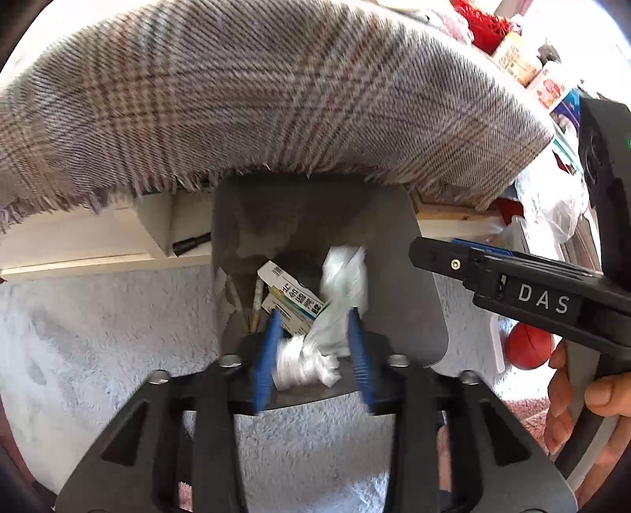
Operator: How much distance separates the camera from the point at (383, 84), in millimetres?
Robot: 116
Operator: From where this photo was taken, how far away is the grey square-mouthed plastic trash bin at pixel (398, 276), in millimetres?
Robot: 203
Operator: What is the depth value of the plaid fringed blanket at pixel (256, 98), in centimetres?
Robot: 11.4
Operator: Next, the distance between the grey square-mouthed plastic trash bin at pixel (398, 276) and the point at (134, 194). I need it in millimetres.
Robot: 238
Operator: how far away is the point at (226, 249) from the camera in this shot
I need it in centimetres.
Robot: 17.1
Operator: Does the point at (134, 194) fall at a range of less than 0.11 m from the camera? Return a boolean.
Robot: False
